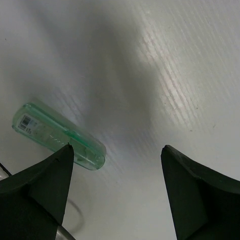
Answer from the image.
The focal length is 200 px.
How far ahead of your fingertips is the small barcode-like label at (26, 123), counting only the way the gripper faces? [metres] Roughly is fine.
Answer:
The approach depth from the fingertips to the small barcode-like label at (26, 123) is about 0.02 metres.
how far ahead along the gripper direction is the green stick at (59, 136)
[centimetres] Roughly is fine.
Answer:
The forward distance from the fingertips along the tool axis to the green stick at (59, 136) is 2 centimetres.
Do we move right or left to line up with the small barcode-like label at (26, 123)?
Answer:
In the photo, the small barcode-like label at (26, 123) is found to the left of the gripper.
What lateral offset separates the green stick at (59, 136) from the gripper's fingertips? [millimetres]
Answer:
The TCP must translate sideways to align with the green stick at (59, 136), by 48 millimetres to the left.
